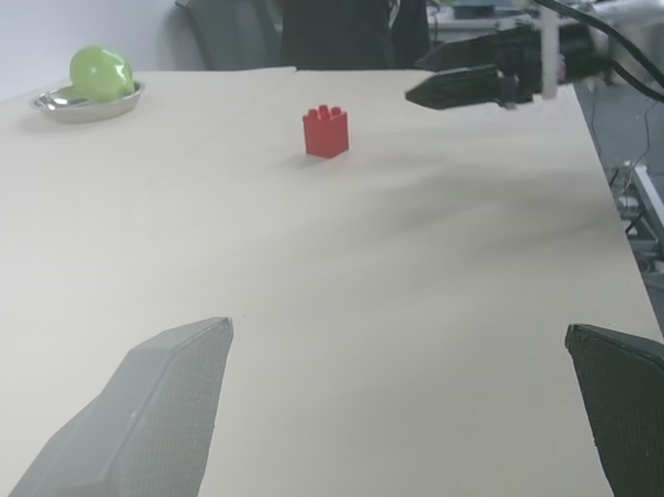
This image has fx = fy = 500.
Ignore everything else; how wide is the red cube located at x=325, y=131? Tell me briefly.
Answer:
I'd estimate 42 millimetres.
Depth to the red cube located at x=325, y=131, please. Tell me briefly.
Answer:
Close to 466 millimetres.
